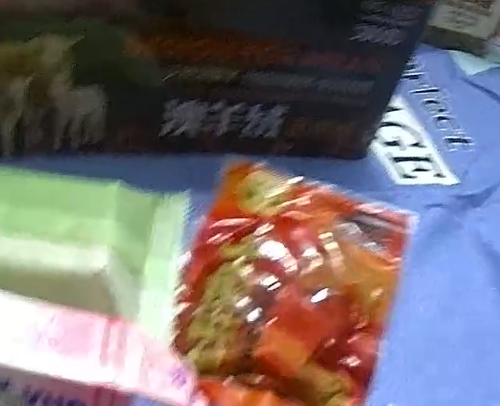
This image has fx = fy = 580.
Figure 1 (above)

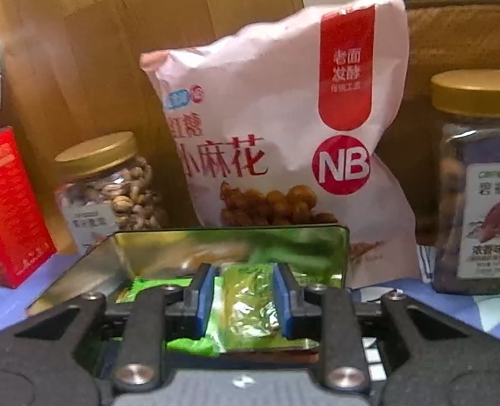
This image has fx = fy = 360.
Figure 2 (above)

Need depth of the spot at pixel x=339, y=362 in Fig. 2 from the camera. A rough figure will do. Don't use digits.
Sixty-two millimetres
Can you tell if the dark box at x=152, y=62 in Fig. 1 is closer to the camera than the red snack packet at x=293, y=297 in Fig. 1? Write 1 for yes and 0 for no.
0
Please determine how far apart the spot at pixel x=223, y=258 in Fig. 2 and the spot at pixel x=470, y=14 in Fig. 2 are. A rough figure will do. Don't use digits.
Two hundred ninety-six millimetres
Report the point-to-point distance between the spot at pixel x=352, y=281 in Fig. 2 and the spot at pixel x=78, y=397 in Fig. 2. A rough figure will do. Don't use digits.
Two hundred seventy millimetres
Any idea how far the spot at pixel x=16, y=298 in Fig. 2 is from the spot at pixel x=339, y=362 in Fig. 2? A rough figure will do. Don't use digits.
Four hundred thirty-one millimetres
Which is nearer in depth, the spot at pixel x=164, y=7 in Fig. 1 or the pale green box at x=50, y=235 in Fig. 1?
The pale green box at x=50, y=235 in Fig. 1
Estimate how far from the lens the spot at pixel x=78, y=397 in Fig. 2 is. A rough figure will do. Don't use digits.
Forty-seven millimetres
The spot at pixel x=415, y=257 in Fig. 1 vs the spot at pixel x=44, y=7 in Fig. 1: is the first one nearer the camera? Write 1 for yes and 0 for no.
0
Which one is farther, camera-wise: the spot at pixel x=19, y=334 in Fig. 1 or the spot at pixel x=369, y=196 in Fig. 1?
The spot at pixel x=369, y=196 in Fig. 1
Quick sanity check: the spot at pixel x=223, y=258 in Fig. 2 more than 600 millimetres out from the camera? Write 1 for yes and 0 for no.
0
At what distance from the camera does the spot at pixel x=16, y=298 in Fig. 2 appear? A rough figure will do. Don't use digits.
Three hundred fifty-six millimetres
